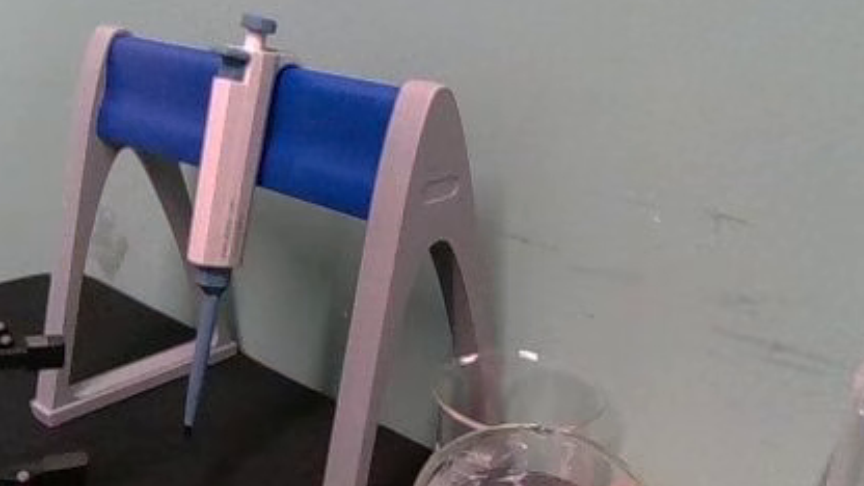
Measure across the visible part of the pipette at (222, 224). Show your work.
Real span ≈ 2.7 cm
Edges: (194, 218), (244, 229)
Apparent span = √((244 - 194)² + (229 - 218)²) = 51 px
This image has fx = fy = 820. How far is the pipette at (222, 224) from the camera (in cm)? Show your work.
Depth = focal length × real span / apparent span = 820 × 2.7 / 51 = 43.4 cm
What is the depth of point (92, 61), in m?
0.54
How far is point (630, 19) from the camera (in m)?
0.41
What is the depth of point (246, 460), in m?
0.56
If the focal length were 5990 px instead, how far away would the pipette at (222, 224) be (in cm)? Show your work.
Depth = focal length × real span / apparent span = 5990 × 2.7 / 51 = 317.1 cm
